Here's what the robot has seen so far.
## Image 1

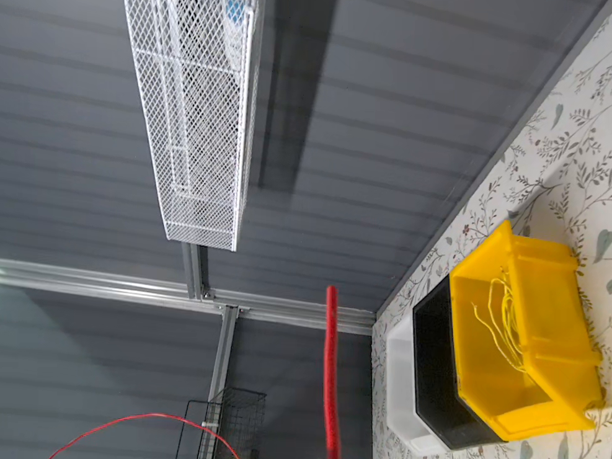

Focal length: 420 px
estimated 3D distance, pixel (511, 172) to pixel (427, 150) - 14 centimetres
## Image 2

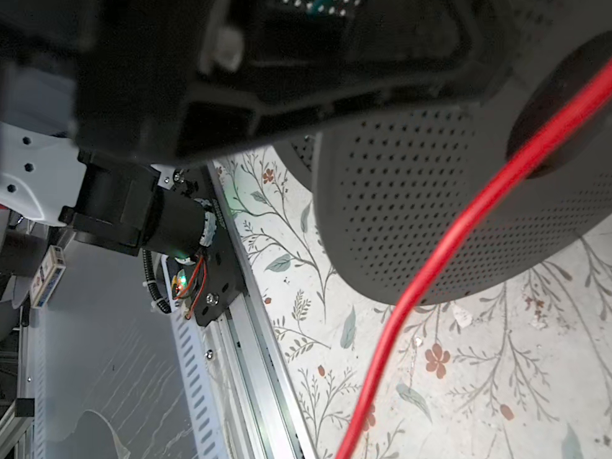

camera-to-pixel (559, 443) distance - 20 centimetres
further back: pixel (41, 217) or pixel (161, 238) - pixel (161, 238)
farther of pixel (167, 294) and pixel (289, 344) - pixel (167, 294)
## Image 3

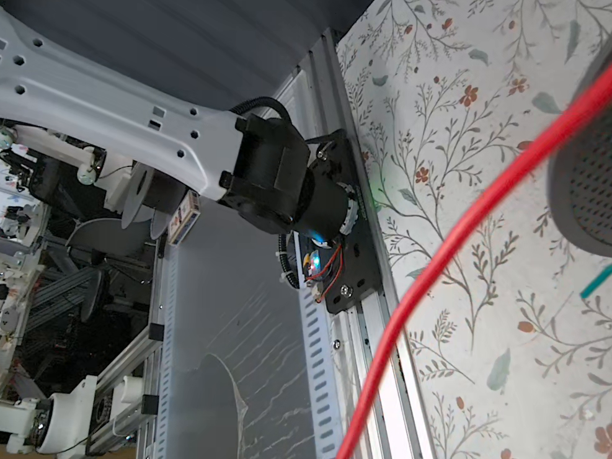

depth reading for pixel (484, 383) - 28 centimetres
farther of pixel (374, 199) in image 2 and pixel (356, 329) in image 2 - pixel (356, 329) in image 2
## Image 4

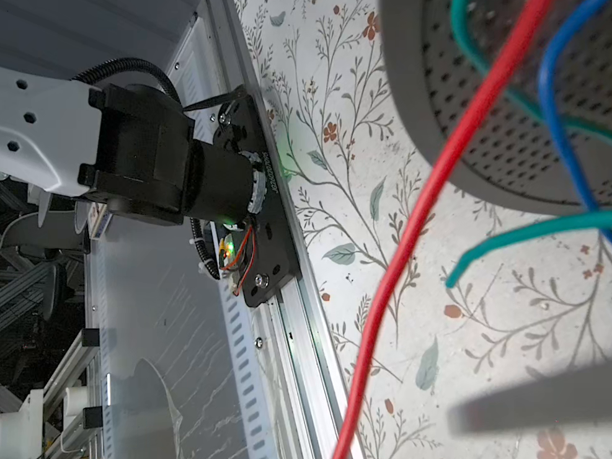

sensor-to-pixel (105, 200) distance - 31 centimetres
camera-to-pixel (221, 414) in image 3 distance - 54 centimetres
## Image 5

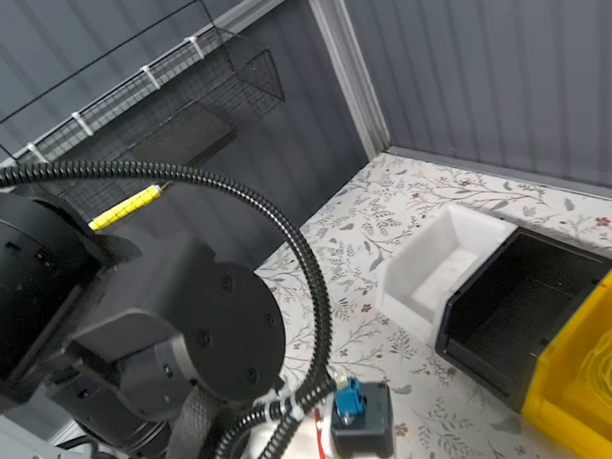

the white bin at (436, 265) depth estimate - 63 centimetres
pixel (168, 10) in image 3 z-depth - 60 centimetres
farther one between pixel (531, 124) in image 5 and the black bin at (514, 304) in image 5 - pixel (531, 124) in image 5
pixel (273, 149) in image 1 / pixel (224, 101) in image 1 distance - 22 centimetres
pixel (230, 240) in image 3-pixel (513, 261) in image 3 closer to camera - pixel (513, 261) in image 3
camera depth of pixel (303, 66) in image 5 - 86 centimetres
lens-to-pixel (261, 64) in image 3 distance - 67 centimetres
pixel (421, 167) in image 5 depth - 85 centimetres
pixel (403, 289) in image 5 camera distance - 61 centimetres
